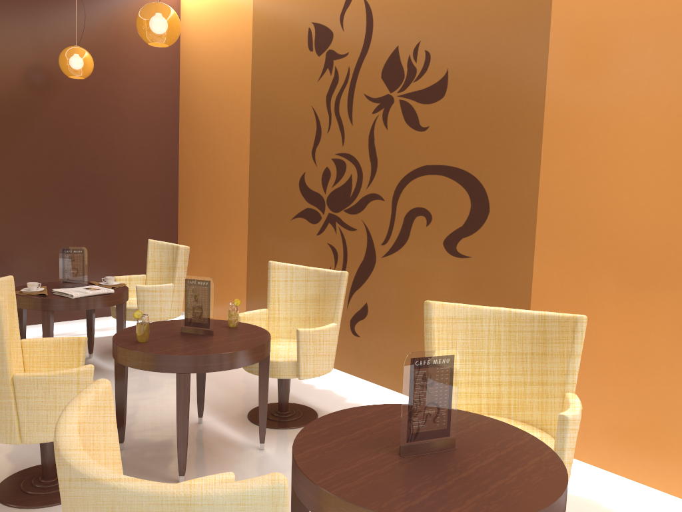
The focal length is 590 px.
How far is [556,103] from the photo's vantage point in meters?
3.29

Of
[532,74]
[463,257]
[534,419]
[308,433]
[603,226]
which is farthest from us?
[463,257]

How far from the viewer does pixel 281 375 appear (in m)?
3.70

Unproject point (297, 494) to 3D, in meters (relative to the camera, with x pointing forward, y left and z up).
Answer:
(1.79, 0.13, -0.72)

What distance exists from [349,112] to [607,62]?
2.01m

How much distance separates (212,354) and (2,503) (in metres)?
1.17

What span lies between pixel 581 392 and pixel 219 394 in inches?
99.3

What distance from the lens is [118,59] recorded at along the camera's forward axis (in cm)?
626

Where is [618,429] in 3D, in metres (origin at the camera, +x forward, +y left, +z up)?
(3.09, -1.45, -0.91)

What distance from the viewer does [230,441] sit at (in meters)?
3.57

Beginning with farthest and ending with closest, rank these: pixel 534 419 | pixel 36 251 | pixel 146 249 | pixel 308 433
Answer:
pixel 146 249, pixel 36 251, pixel 534 419, pixel 308 433

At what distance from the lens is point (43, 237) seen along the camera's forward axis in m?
5.93

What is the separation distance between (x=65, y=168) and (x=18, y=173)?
1.46 feet

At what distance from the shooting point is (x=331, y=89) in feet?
15.5

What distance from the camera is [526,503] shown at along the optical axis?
63.7 inches

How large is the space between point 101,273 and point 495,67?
4.68 m

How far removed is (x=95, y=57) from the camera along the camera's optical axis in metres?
6.10

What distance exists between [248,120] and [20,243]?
8.34ft

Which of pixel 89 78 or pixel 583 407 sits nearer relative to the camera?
pixel 583 407

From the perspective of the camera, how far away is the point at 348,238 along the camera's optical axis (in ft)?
15.2

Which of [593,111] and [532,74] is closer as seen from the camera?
[593,111]

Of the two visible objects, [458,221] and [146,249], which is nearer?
[458,221]

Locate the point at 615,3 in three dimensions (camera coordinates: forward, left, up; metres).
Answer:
(3.03, -1.40, 1.29)
